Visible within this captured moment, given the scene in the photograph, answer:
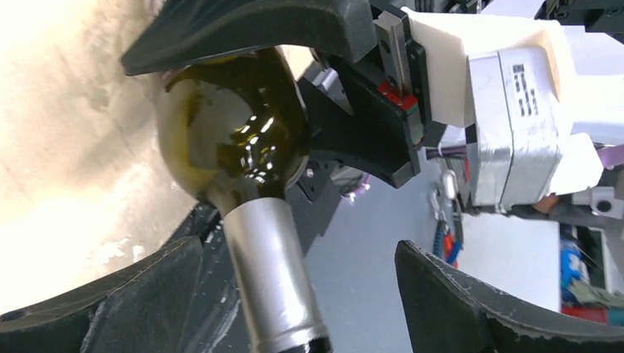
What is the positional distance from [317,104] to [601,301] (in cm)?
262.7

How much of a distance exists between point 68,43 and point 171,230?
142 mm

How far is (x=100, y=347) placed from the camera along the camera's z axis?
3.07 inches

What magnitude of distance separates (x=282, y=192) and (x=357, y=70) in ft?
0.229

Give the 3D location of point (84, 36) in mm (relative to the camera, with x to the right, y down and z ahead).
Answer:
(-148, -91, 237)

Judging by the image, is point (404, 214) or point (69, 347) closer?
point (69, 347)

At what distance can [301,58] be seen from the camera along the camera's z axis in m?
0.415

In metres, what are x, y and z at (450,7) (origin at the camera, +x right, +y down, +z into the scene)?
(0.063, -0.077, 0.165)

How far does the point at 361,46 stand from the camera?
0.390ft

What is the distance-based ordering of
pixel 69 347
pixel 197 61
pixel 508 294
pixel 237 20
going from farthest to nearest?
pixel 197 61
pixel 237 20
pixel 508 294
pixel 69 347

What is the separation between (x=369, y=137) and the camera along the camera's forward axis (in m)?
0.201

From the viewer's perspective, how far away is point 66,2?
229 millimetres

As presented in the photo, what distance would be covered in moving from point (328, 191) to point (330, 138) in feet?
0.777

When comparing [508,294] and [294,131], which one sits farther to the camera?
[294,131]

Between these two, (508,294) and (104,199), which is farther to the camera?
(104,199)

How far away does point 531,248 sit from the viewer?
2312mm

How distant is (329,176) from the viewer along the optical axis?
0.445 meters

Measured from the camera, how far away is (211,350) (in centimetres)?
29.2

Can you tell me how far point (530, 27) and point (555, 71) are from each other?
0.018m

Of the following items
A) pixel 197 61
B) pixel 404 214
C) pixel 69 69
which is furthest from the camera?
pixel 404 214

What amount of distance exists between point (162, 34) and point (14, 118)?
0.373ft

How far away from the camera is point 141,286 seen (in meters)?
0.096

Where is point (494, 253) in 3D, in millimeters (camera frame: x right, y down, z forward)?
(1135, 480, 2202)
